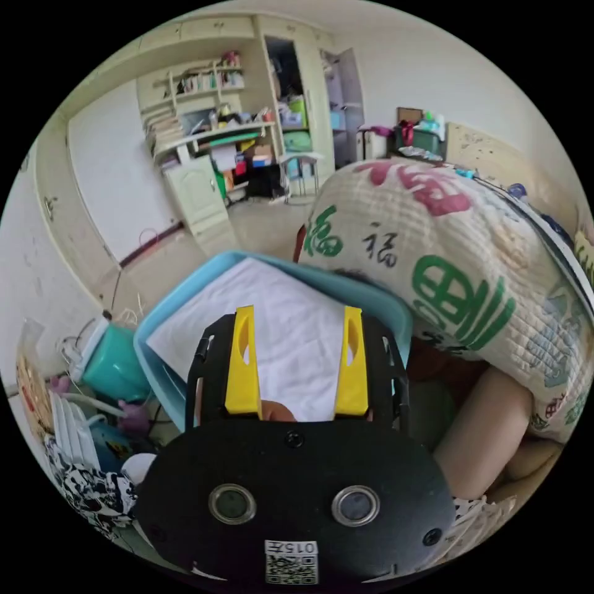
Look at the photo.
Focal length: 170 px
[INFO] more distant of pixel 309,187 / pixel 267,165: Pixel 309,187
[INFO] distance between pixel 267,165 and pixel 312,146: 0.9 m
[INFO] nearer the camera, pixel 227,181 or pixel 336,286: Pixel 336,286
